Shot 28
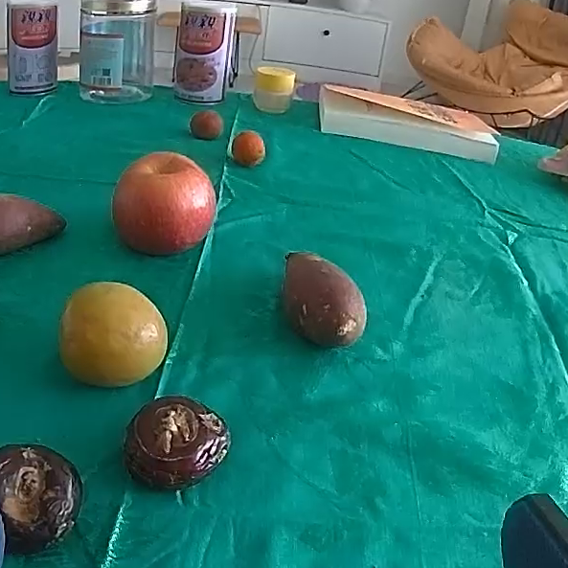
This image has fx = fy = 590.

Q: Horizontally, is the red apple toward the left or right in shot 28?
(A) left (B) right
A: A
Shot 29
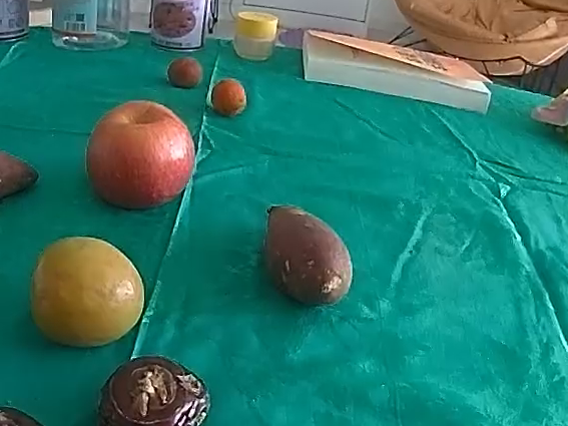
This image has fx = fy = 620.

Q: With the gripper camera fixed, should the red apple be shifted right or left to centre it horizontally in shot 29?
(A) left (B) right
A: B
